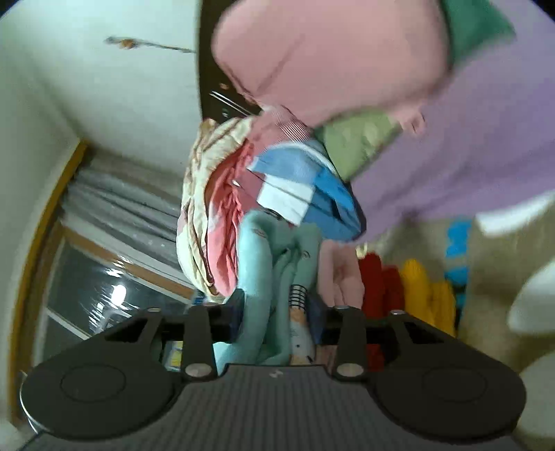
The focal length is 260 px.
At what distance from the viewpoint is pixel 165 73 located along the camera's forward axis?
0.80m

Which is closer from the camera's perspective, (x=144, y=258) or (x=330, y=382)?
(x=330, y=382)

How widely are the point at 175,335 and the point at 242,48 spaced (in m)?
0.51

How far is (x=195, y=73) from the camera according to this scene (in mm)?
773

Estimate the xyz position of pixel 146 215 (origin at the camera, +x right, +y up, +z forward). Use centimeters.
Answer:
(-95.1, 13.6, 175.6)

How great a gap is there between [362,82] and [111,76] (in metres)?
1.19

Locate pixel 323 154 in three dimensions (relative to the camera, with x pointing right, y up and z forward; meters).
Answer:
(0.073, 0.120, 0.372)

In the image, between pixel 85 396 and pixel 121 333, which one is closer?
pixel 85 396

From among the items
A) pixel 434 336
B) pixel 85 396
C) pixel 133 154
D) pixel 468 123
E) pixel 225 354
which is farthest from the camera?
pixel 133 154

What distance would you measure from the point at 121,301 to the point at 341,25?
210.2 centimetres

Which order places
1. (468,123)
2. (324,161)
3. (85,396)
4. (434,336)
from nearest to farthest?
(85,396) < (434,336) < (468,123) < (324,161)

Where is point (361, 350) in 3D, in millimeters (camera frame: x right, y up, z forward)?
(25, -33, 65)

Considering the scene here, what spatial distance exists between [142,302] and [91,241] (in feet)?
2.17

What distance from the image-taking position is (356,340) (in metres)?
0.07

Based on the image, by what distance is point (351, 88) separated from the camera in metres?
0.27

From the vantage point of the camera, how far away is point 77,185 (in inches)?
67.62

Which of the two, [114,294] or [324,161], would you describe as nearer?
[324,161]

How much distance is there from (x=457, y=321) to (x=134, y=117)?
1535mm

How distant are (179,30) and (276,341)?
0.89m

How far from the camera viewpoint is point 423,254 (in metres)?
0.21

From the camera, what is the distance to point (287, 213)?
38.0cm

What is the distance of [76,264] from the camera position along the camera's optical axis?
1.71m

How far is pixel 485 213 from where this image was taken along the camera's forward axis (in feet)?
0.49
